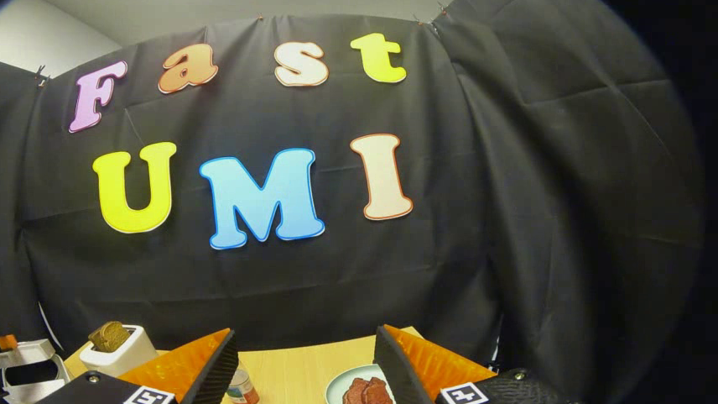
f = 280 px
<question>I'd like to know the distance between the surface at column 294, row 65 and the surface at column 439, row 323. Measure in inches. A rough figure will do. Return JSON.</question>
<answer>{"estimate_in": 46}</answer>
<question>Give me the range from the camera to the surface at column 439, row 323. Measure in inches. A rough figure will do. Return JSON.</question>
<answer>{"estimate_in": 34}</answer>
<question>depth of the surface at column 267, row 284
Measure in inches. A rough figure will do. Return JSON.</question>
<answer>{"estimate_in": 29}</answer>
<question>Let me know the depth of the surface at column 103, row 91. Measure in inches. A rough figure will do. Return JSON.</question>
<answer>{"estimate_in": 24}</answer>
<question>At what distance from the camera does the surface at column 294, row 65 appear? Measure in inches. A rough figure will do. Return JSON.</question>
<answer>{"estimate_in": 33}</answer>
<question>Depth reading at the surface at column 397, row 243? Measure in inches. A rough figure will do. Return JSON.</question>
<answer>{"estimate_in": 33}</answer>
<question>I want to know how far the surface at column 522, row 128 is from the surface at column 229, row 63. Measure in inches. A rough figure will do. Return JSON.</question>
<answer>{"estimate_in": 41}</answer>
